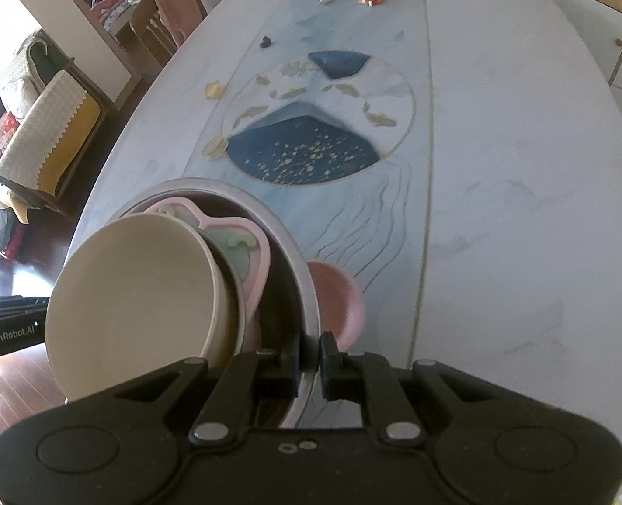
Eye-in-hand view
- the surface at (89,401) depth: 5.6 cm
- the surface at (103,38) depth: 152.4 cm
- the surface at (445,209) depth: 29.5 cm
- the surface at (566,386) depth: 20.6 cm
